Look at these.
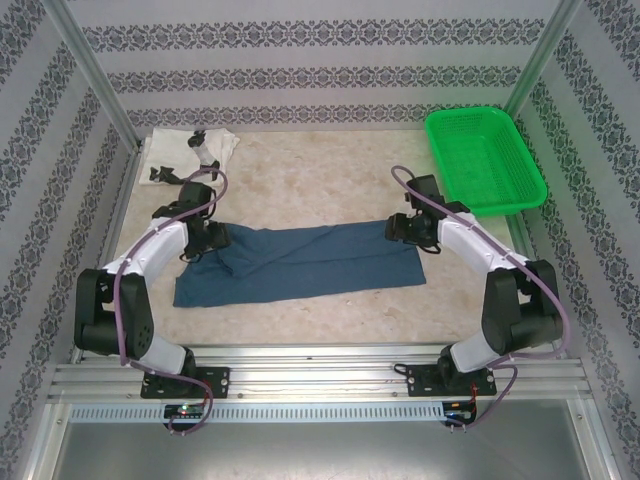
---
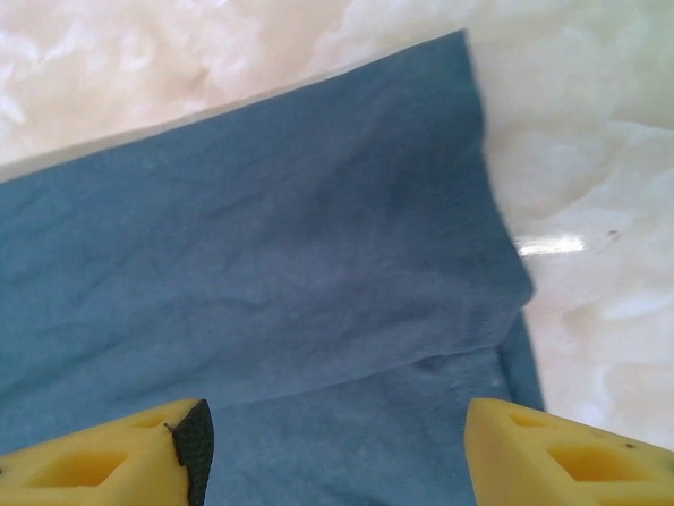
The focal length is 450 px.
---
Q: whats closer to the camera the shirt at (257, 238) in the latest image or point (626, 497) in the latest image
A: Point (626, 497) in the latest image sits closer.
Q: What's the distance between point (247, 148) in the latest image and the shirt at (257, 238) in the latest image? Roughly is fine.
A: Somewhere around 35 mm.
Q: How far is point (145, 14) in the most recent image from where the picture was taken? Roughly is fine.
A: Estimated at 176 mm.
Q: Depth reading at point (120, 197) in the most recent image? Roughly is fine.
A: Looks like 182 mm.
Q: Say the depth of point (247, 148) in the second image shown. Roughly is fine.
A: 172 mm, roughly.
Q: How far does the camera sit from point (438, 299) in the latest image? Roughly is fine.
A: Depth: 163 mm.
